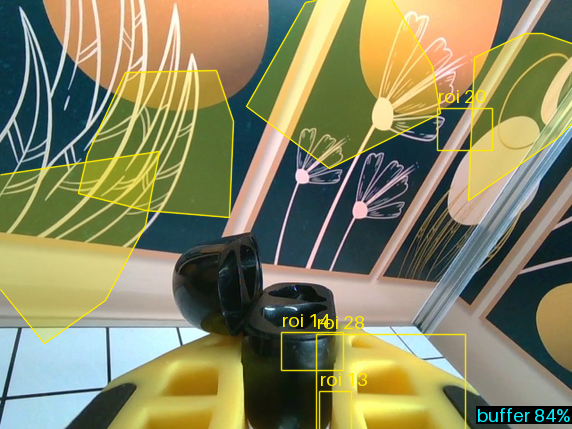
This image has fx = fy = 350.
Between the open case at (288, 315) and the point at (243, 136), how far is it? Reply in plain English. 42 cm or so.
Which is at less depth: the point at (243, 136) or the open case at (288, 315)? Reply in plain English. Going with the open case at (288, 315).
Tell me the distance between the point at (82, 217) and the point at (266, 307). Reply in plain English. approx 44 cm
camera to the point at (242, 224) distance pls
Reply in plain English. 55 cm or so.
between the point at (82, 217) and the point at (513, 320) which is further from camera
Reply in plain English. It would be the point at (513, 320).
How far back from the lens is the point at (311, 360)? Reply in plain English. About 7 cm from the camera.
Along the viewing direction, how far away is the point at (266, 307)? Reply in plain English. Roughly 8 cm from the viewpoint.
